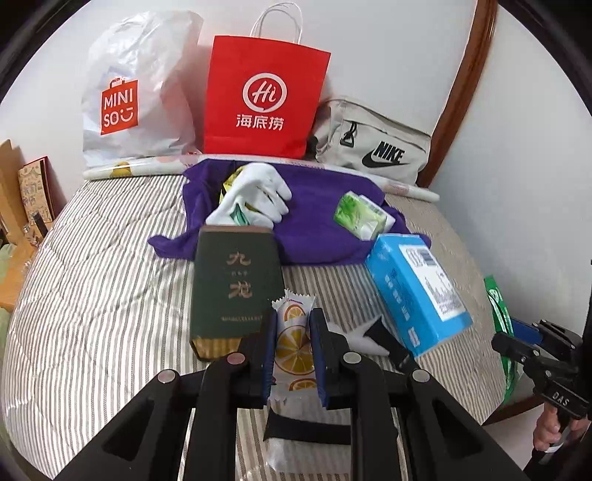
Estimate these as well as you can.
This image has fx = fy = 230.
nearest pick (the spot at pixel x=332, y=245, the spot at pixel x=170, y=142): spot at pixel x=332, y=245
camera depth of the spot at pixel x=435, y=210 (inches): 22
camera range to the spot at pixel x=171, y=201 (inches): 13
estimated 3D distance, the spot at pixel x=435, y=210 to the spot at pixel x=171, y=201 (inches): 25
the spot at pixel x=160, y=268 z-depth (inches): 9
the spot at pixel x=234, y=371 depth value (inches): 3
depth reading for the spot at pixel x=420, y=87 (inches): 18
